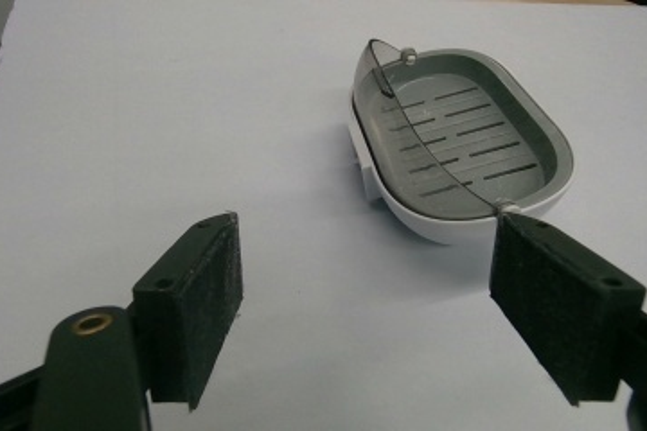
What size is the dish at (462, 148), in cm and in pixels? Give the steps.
True size ~ 10.3 cm
Opposite edges: (351, 135), (571, 159)
Apparent size = sqrt((571 - 351)**2 + (159 - 135)**2) = 221 px
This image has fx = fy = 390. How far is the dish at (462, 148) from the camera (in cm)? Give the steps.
Depth = focal length * true size / apparent size = 390 * 10.3 / 221 = 18.2 cm
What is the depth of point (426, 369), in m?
0.156
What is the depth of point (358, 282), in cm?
17.9
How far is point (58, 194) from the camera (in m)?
0.188
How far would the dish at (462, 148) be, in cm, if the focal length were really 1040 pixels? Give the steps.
Depth = focal length * true size / apparent size = 1040 * 10.3 / 221 = 48.5 cm
